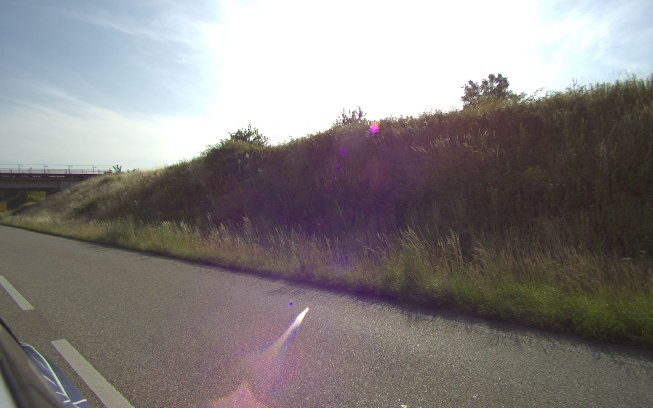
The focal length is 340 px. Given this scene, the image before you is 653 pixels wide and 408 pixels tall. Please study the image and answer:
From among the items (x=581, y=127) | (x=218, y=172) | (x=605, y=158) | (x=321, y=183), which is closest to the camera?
(x=605, y=158)

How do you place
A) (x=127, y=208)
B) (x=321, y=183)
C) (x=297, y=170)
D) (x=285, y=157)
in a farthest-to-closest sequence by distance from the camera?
(x=127, y=208)
(x=285, y=157)
(x=297, y=170)
(x=321, y=183)

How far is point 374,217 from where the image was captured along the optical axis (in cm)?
1118

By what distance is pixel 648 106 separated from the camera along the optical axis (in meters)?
10.0

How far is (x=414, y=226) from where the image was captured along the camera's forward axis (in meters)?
9.86

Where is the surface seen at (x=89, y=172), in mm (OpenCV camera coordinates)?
(-38973, -4867, 56974)

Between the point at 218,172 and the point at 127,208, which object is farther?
the point at 127,208

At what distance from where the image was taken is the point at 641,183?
7.60m

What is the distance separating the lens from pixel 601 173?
832cm

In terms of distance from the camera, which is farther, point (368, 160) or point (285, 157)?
point (285, 157)

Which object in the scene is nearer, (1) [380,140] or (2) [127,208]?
(1) [380,140]

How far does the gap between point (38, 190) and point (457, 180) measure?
7075 cm

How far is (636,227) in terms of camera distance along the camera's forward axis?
6.88m

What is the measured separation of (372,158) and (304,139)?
26.2 ft

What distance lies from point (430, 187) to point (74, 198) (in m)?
49.7

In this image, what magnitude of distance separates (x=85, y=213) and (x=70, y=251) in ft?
69.6

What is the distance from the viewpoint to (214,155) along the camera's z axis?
2538 cm

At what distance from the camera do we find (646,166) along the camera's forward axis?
307 inches

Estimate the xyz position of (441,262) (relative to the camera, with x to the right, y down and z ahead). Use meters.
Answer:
(2.79, 1.35, 7.87)

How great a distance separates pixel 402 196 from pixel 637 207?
17.4 feet

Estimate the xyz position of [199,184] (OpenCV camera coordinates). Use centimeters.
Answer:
(-824, -119, 2291)

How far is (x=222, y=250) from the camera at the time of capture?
9.99m

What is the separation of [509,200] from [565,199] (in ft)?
3.93
